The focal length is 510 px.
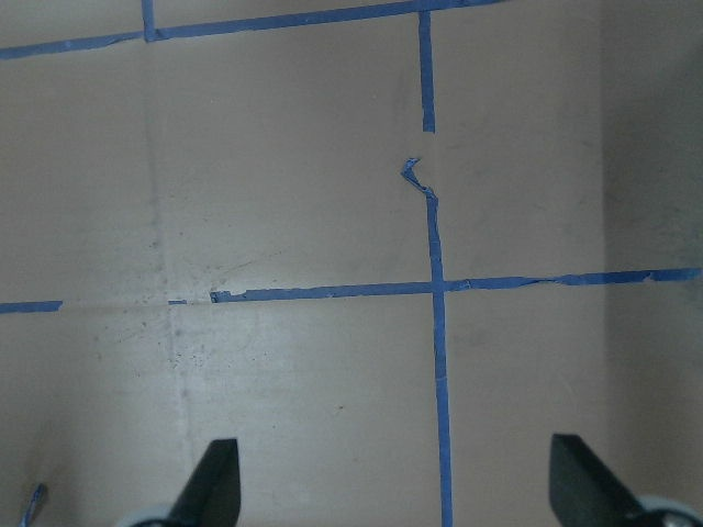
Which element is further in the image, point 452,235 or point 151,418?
point 151,418

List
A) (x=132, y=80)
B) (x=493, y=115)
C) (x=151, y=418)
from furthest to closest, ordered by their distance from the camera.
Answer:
(x=151, y=418) > (x=132, y=80) > (x=493, y=115)

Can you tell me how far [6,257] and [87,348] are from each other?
4.69 inches

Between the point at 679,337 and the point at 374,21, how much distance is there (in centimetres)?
37.6

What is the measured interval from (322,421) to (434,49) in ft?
1.138

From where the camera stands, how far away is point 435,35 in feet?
1.401

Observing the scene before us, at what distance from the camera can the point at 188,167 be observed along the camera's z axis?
463mm

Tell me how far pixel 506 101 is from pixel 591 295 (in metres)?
0.182

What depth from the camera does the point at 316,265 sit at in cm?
46.1

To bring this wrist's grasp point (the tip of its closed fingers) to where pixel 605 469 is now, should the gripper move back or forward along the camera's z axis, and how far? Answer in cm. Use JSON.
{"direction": "back", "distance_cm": 3.5}

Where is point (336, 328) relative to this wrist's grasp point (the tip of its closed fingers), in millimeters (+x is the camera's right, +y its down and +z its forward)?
(-30, 3, 306)

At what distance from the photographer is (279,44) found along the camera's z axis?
44.2cm

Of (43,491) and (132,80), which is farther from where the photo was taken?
(43,491)

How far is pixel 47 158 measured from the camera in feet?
1.564

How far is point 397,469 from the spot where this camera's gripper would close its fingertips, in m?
0.345

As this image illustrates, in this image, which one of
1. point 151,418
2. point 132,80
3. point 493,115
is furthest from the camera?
point 151,418

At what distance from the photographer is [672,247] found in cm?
42.7

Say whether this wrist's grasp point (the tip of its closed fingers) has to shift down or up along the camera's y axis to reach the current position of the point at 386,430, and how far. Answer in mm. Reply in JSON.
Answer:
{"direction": "down", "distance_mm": 99}

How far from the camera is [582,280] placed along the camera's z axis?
17.24 inches

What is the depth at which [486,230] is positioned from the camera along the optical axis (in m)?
0.441

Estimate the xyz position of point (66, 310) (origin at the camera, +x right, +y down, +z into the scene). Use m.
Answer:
(-0.284, 0.049, 0.493)

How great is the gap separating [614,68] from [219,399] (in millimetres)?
456

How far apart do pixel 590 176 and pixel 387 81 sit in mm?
190

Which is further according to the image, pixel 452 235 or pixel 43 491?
pixel 43 491

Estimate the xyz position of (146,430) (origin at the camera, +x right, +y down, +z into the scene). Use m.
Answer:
(-0.208, 0.168, 0.498)

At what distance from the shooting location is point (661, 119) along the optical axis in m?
0.416

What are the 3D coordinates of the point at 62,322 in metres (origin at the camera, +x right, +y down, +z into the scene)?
(-0.289, 0.061, 0.495)
